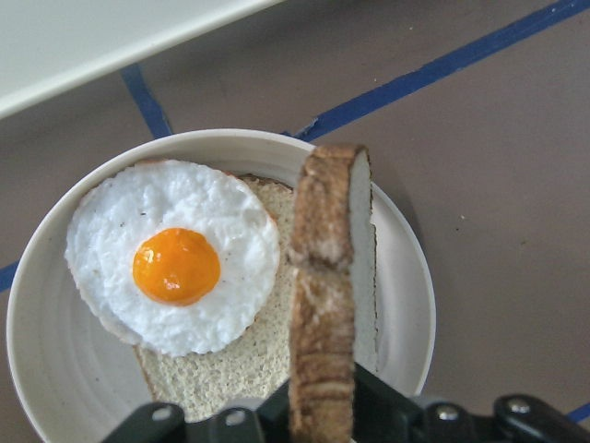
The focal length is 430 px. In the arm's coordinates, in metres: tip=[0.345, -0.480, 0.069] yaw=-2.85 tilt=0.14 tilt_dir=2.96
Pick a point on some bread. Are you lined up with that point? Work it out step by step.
Bread: at (333, 239)
Going straight down, the gripper lands at: (329, 379)
Offset right in the picture ≈ -0.008 m
Offset up in the picture ≈ 0.063 m
Picture right, in the arm's axes = (cos(yaw), sin(yaw)) = (cos(-2.85), sin(-2.85)) = (-0.958, -0.287)
Picture up, in the arm's axes = (-sin(yaw), cos(yaw)) = (0.287, -0.958)
Move = offset right × picture right + offset up × picture up = -0.008 × (-0.958, -0.287) + 0.063 × (0.287, -0.958) = (0.026, -0.058) m
New position = tip + move = (0.345, -0.480) + (0.026, -0.058) = (0.371, -0.538) m
Length of the move = √(0.026² + (-0.058)²) = 0.064 m
Lined up (within 0.02 m)? 0.064 ≥ 0.02, so no
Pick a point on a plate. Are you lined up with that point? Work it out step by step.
Plate: at (78, 380)
Going straight down, the gripper lands at: (329, 379)
Offset right in the picture ≈ -0.114 m
Offset up in the picture ≈ -0.025 m
Picture right, in the arm's axes = (cos(yaw), sin(yaw)) = (cos(-2.85), sin(-2.85)) = (-0.958, -0.287)
Picture up, in the arm's axes = (-sin(yaw), cos(yaw)) = (0.287, -0.958)
Move = offset right × picture right + offset up × picture up = -0.114 × (-0.958, -0.287) + (-0.025) × (0.287, -0.958) = (0.102, 0.057) m
New position = tip + move = (0.345, -0.480) + (0.102, 0.057) = (0.447, -0.423) m
Length of the move = √(0.102² + 0.057²) = 0.117 m
Lined up (within 0.02 m)? 0.117 ≥ 0.02, so no
